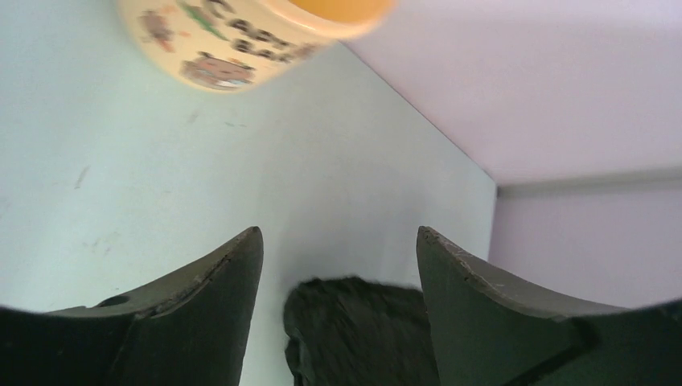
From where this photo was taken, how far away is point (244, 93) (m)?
0.485 m from the camera.
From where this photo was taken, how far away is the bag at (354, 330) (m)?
0.405 m from the camera.
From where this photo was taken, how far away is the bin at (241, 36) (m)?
0.300 m from the camera.
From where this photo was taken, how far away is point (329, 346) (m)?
0.393 m from the camera.
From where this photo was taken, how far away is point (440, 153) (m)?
0.791 m from the camera.
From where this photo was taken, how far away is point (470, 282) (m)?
0.087 m from the camera.
